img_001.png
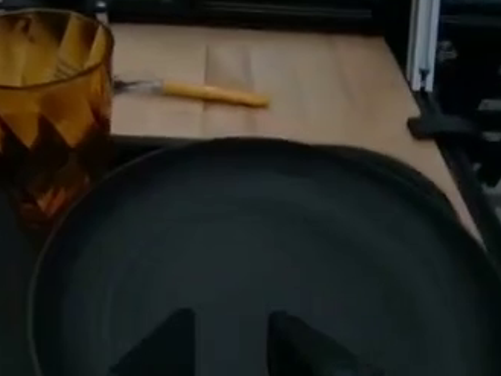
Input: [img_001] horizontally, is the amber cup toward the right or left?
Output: left
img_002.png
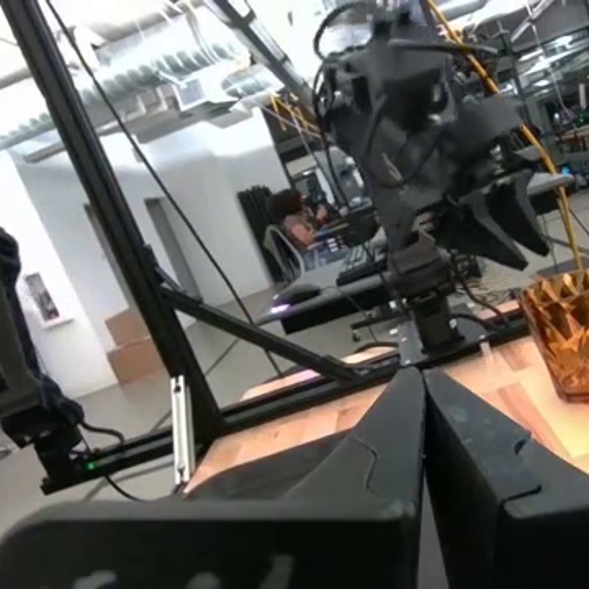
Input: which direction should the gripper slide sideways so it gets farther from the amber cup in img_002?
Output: left
